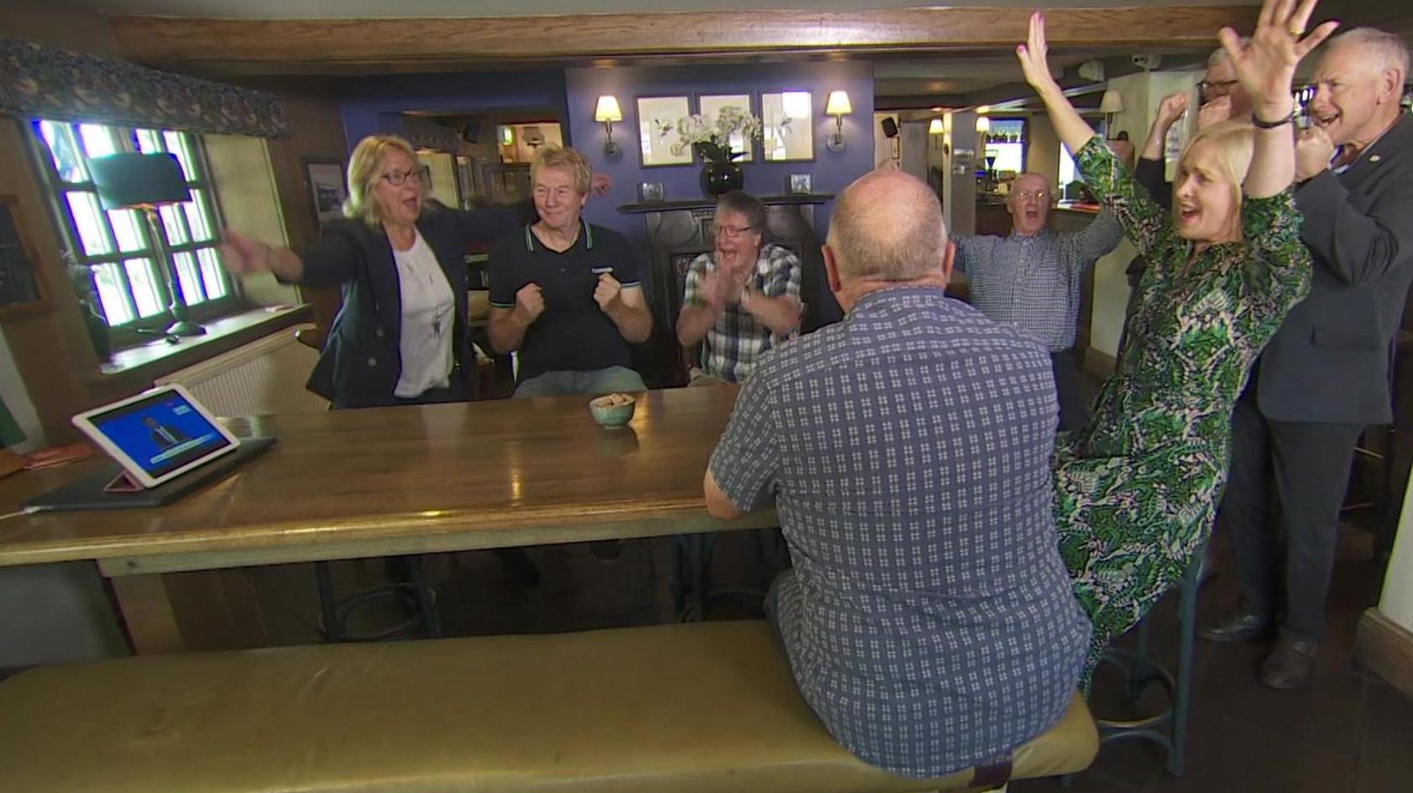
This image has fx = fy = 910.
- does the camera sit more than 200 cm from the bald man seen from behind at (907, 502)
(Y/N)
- N
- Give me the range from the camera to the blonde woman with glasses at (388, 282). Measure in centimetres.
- 230.0 cm
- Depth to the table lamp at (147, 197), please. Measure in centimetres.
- 289.7 cm
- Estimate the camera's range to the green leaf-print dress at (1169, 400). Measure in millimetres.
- 1551 mm
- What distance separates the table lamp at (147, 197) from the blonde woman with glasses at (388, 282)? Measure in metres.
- 1.194 m
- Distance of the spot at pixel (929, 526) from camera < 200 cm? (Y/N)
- Y
